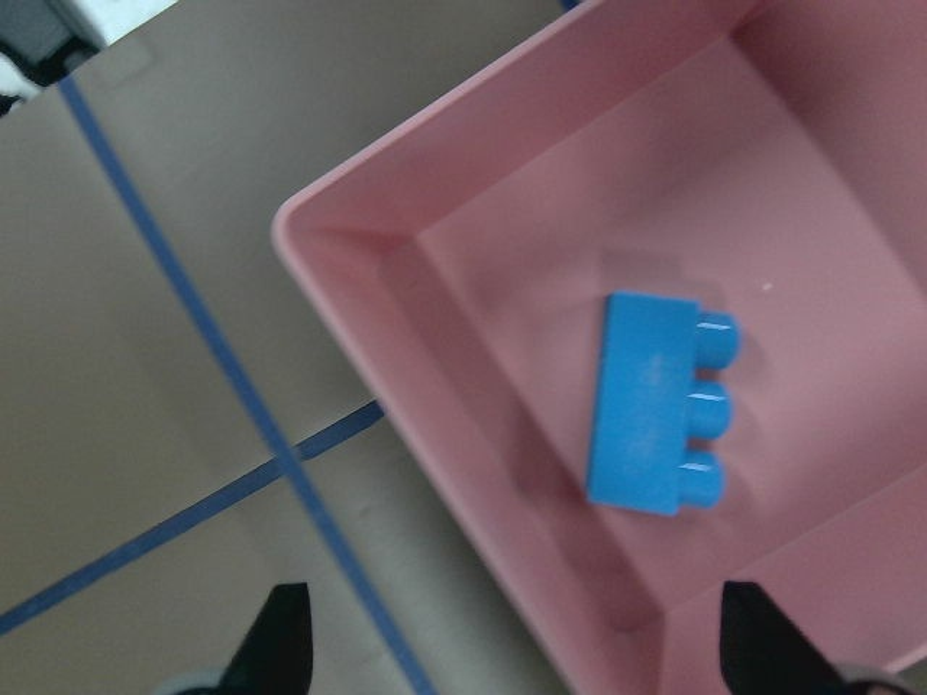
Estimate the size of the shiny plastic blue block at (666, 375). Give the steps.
Actual size ≈ 9.4 cm
Endpoints: (651, 513), (675, 299)
Apparent size = √((675 − 651)² + (513 − 299)²) = 215 px
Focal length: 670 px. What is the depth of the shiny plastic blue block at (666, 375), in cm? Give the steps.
Depth = focal length × actual size ÷ apparent size = 670 × 9.4 ÷ 215 = 29.3 cm
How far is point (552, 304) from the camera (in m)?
0.33
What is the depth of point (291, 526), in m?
0.34
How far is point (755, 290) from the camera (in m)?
0.32
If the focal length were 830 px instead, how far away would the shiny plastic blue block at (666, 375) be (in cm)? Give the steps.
Depth = focal length × actual size ÷ apparent size = 830 × 9.4 ÷ 215 = 36.3 cm
